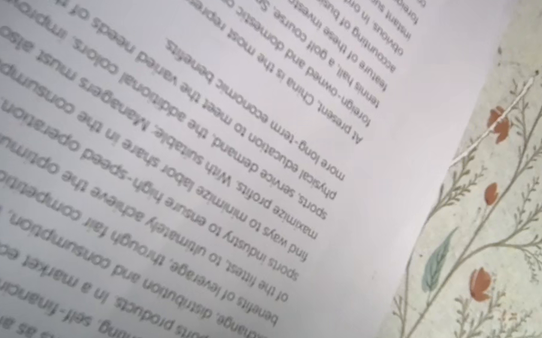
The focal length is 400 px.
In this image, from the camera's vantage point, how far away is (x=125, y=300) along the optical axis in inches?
3.92

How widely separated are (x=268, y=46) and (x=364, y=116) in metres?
0.035

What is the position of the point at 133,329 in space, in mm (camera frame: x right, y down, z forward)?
(-33, 37, 99)

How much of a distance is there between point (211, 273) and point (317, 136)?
0.048 meters

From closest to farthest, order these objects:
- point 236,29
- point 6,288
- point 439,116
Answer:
1. point 6,288
2. point 236,29
3. point 439,116

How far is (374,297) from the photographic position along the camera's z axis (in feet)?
0.402

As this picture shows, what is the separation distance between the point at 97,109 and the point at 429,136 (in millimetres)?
100

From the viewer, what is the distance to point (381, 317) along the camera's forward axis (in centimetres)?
12.2

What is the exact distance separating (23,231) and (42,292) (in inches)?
0.52

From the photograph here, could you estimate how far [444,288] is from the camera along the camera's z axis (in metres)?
0.132

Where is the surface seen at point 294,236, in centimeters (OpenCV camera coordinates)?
(0.7, 1.9, 11.6)

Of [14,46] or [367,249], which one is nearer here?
[14,46]

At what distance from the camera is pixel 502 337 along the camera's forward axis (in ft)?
0.457

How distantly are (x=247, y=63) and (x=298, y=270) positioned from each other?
0.056 meters

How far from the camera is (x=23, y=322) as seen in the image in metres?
0.093

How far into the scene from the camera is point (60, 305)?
0.312ft

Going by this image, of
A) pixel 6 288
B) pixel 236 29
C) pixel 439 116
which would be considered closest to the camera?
pixel 6 288

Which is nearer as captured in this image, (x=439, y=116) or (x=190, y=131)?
(x=190, y=131)

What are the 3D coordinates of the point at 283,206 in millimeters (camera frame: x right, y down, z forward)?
(4, 11, 116)

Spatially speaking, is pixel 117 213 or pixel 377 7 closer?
pixel 117 213

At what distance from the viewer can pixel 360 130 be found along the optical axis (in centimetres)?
12.7

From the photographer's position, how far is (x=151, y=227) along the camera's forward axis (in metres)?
0.104
